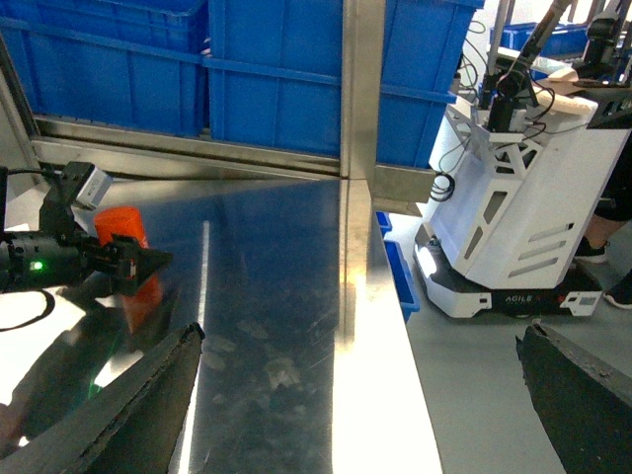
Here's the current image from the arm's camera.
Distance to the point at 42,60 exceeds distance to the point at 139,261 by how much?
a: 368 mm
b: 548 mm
a: 368 mm
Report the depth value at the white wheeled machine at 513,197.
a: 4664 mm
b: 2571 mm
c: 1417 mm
c: 1417 mm
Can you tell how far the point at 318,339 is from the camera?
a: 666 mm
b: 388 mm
b: 388 mm
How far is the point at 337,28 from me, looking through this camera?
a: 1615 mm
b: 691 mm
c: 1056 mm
b: 691 mm
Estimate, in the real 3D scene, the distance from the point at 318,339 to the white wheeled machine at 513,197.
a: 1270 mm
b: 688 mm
a: 1270 mm
